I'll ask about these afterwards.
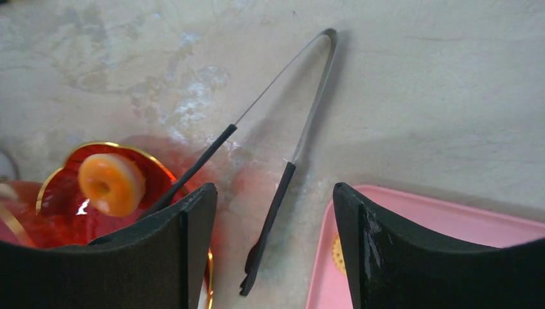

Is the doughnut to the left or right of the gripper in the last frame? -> left
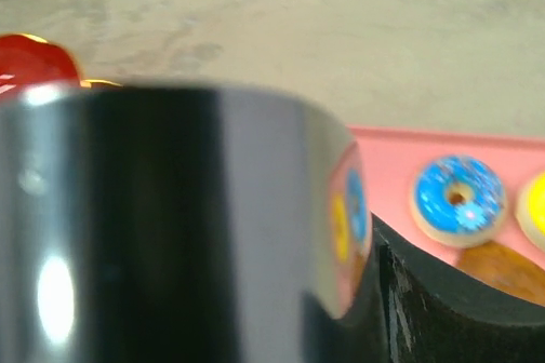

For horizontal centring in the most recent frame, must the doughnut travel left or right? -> left
